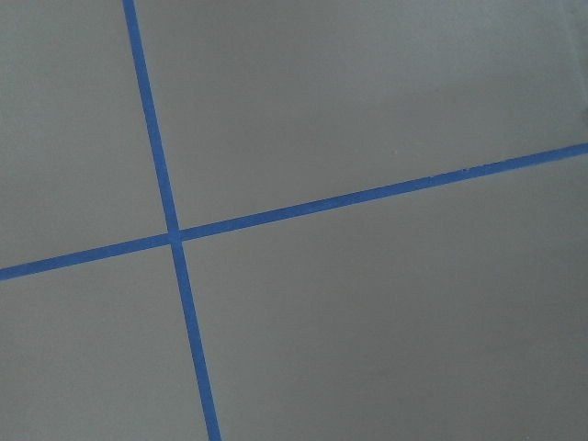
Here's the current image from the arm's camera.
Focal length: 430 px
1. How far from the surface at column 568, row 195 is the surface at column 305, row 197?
24.0cm
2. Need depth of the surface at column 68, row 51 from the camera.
38.2cm
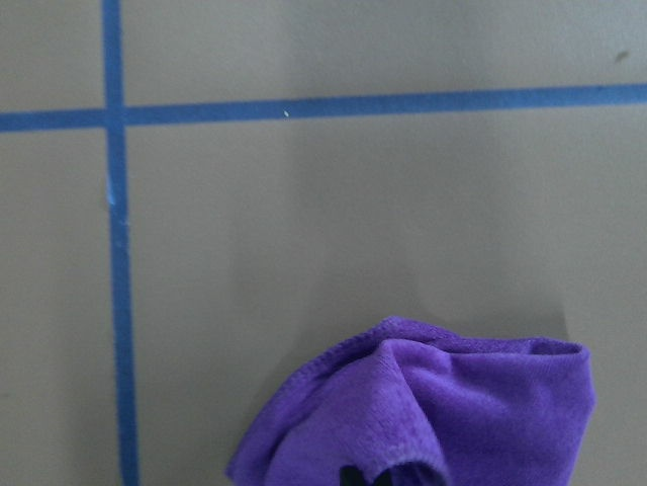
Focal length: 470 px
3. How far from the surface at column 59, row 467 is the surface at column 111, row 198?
13.9cm
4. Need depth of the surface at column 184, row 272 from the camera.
23.8cm
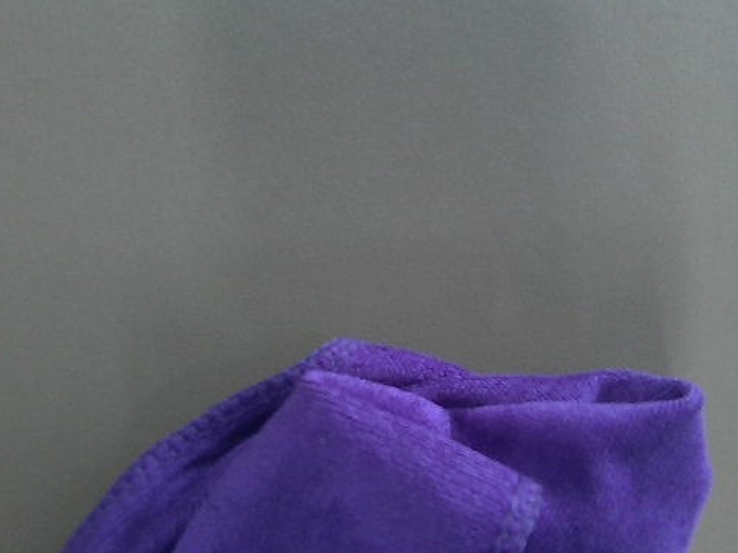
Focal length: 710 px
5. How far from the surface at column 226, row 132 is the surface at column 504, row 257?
7.9cm
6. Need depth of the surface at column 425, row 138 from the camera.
18.5cm
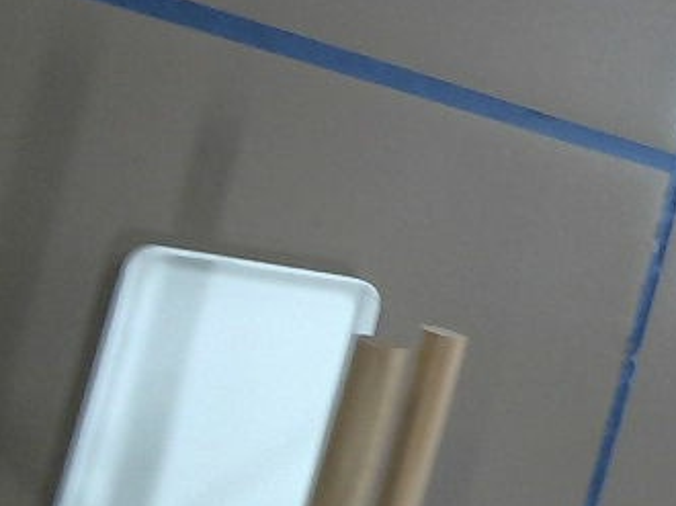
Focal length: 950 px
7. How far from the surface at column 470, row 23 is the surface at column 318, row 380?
16.7cm
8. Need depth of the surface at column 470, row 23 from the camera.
41.1cm
